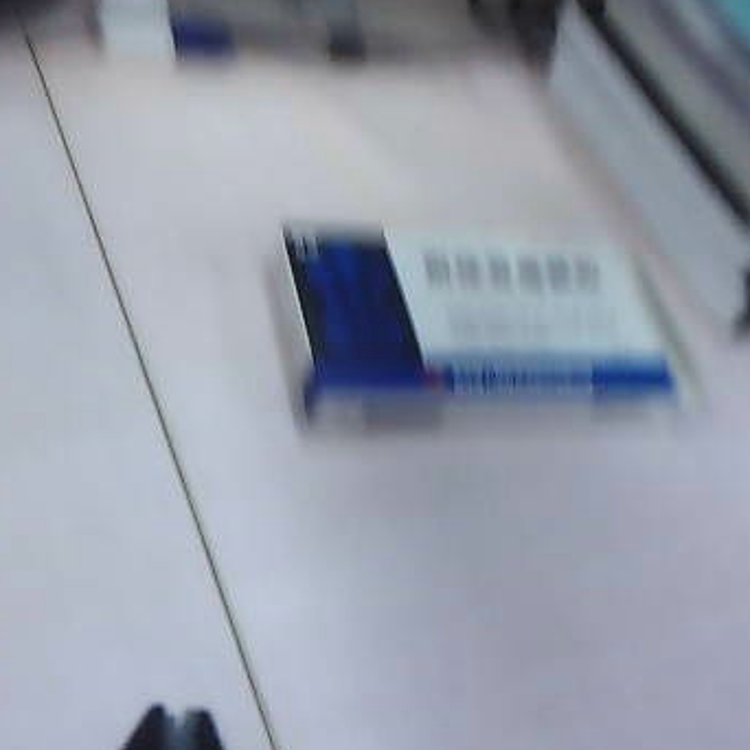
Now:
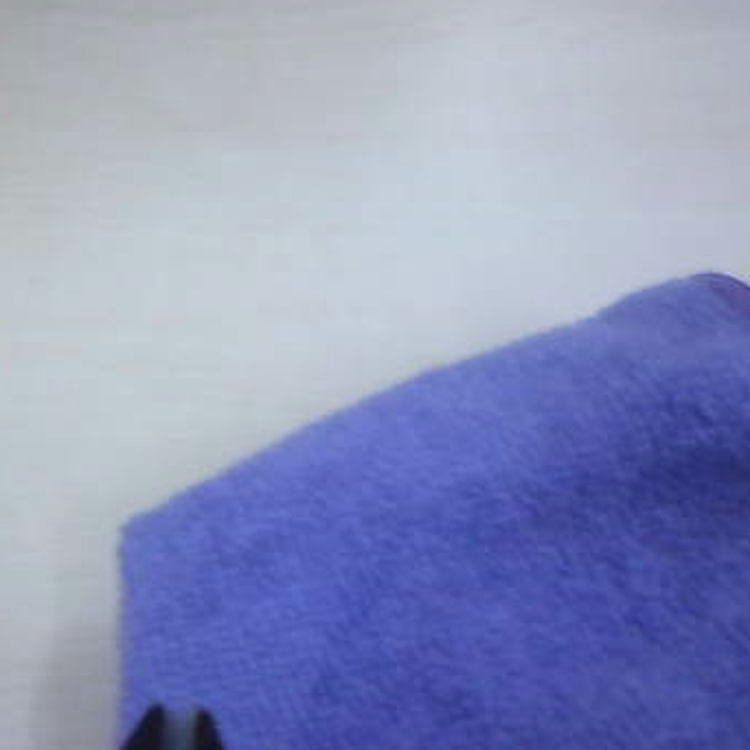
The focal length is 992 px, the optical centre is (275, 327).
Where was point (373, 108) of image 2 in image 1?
out of view
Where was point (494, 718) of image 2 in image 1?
out of view
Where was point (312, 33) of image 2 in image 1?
out of view
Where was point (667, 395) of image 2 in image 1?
out of view
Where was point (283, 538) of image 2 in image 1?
out of view
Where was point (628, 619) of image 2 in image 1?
out of view
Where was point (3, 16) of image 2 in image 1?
out of view
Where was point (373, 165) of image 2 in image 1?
out of view
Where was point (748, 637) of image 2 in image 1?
out of view
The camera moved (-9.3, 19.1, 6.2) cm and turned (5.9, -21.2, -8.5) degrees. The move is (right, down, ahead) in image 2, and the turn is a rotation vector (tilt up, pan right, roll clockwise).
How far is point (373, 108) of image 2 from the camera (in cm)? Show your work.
In image 1: out of view, so can't triangulate
Depth ~ 30.0 cm
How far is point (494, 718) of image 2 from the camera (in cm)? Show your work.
In image 1: out of view, so can't triangulate
Depth ~ 14.7 cm
